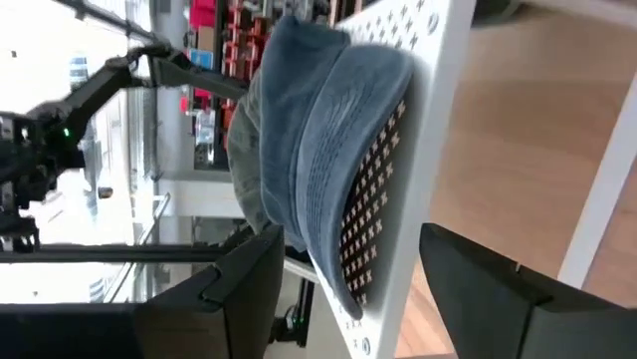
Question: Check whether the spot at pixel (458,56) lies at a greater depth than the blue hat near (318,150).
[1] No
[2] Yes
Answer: 1

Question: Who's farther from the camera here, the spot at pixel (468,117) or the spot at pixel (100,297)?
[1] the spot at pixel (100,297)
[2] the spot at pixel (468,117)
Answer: 1

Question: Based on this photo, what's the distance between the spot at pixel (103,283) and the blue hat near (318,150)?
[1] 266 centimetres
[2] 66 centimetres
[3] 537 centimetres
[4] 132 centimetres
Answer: 3

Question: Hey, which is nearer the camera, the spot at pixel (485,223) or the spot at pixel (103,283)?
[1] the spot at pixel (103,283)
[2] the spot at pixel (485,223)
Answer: 2

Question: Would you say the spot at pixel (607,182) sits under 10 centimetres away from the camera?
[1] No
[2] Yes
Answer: 1

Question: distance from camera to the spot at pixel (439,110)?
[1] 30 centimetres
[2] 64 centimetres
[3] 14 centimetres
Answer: 3

